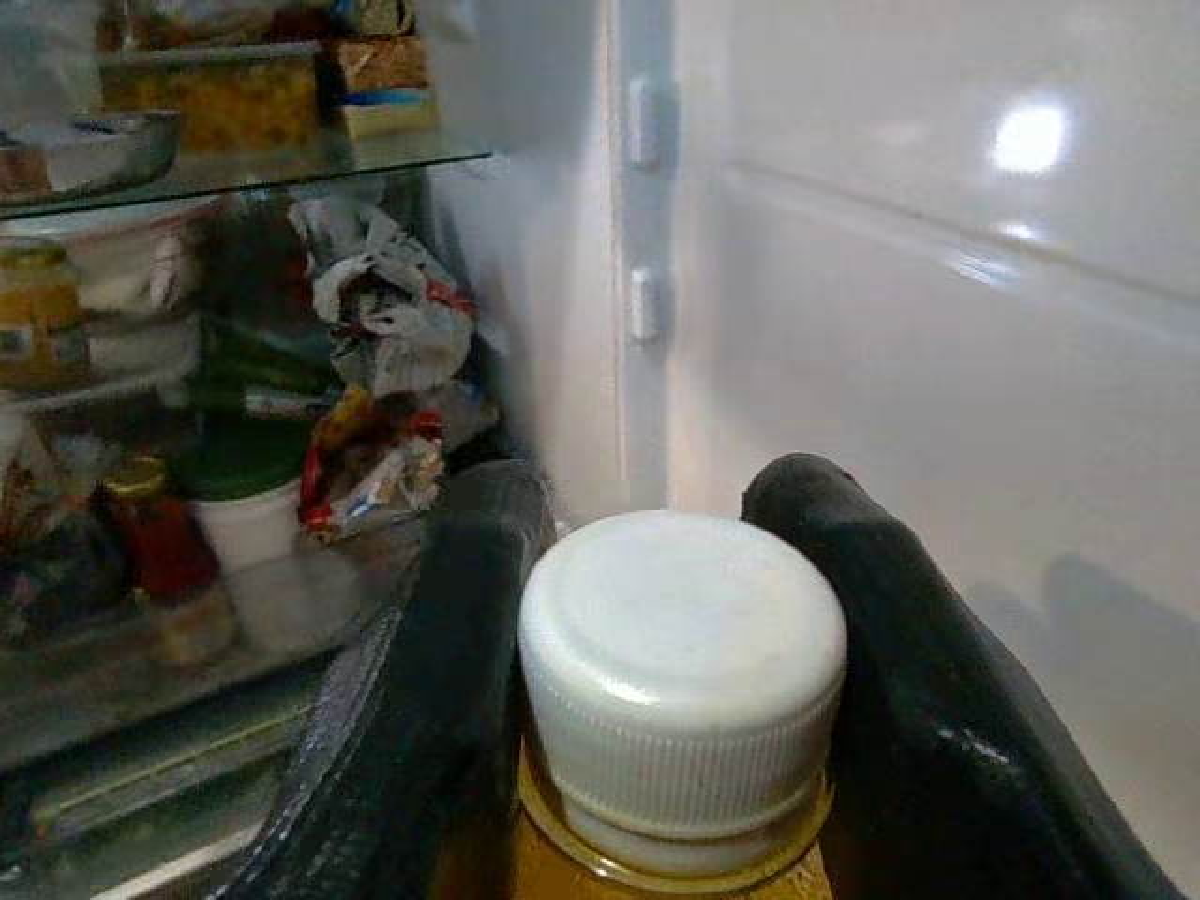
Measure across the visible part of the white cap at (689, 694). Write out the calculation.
Actual size ≈ 2.5 cm
Edges: (524, 671), (834, 715)
Size in pixels = √((834 - 524)² + (715 - 671)²) = 313 px
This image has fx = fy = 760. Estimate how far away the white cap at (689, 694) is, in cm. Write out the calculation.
Distance = focal length · actual size / size in pixels = 760 · 2.5 / 313 = 6.1 cm
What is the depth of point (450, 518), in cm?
7.6
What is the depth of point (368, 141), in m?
0.54
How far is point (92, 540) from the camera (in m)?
0.49
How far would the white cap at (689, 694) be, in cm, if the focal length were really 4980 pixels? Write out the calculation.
Distance = focal length · actual size / size in pixels = 4980 · 2.5 / 313 = 39.8 cm
